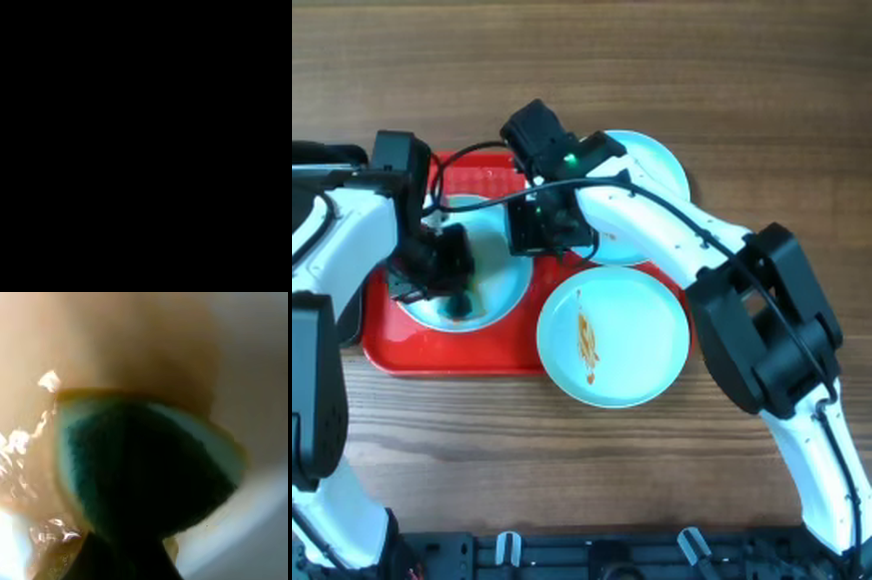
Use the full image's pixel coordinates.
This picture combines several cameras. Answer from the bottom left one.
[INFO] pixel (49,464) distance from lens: 8.8cm
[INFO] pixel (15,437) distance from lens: 8.2cm
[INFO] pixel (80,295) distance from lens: 6.9cm
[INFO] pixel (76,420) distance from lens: 8.4cm
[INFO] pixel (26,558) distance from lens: 10.2cm
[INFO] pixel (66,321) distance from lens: 7.1cm
